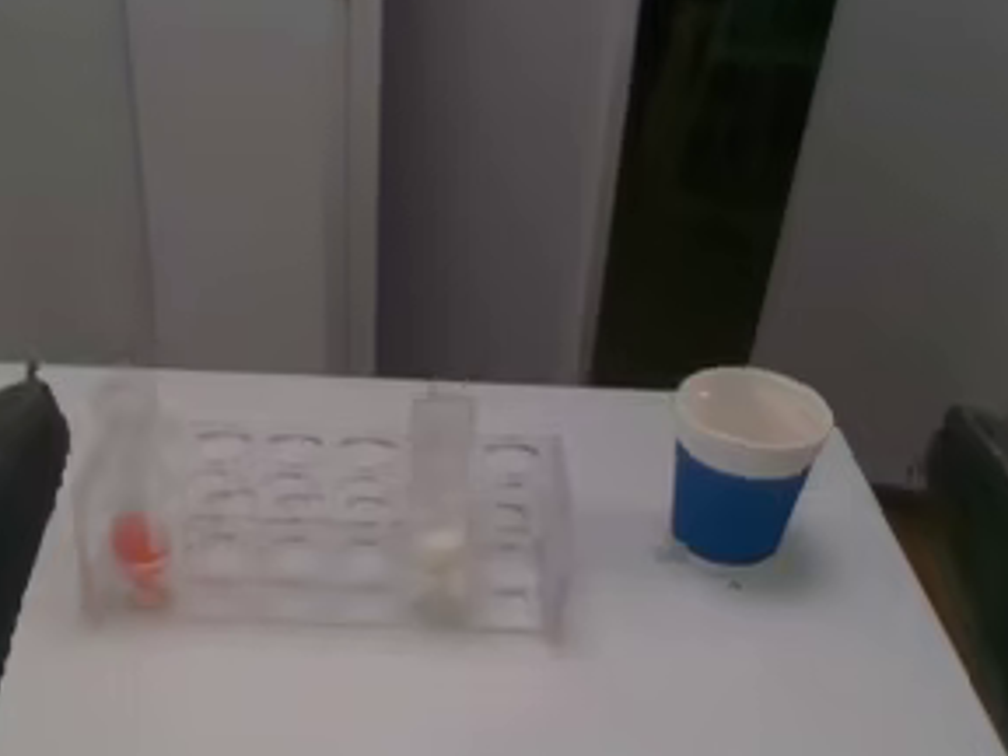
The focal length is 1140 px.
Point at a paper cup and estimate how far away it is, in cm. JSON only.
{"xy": [754, 421], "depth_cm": 58.3}
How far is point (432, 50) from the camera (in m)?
1.313
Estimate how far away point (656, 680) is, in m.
0.542
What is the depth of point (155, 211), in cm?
144.9
